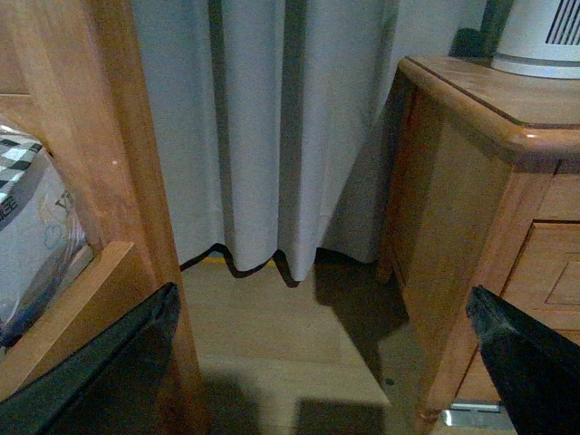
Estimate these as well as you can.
the checked bag @ 33,235 side relative to gripper (left/right): Left.
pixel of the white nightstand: Not in frame.
camera range to the nightstand @ 480,182: 38.1 cm.
